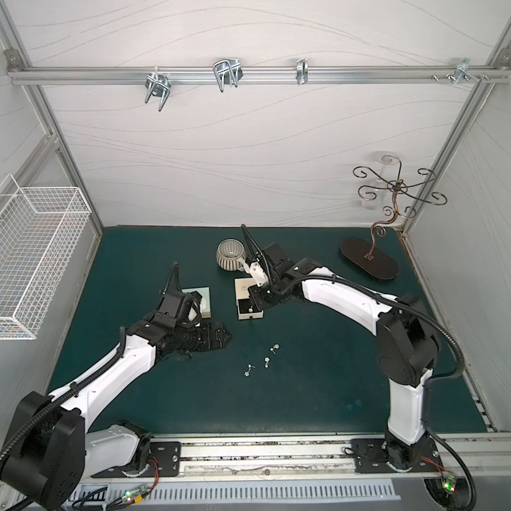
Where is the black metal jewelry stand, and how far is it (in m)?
(379, 265), 1.126 m
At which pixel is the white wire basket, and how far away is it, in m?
(5, 276), 0.698 m
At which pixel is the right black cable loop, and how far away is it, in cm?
(436, 436), 67.3 cm
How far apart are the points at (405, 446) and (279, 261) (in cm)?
45.1
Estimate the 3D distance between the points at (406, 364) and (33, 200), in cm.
89.2
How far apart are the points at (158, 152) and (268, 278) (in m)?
0.595
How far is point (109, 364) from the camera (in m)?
0.514
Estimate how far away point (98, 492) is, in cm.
72.4
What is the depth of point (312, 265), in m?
0.686
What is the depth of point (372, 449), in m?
0.759
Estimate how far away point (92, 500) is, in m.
0.711
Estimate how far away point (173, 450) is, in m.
0.756
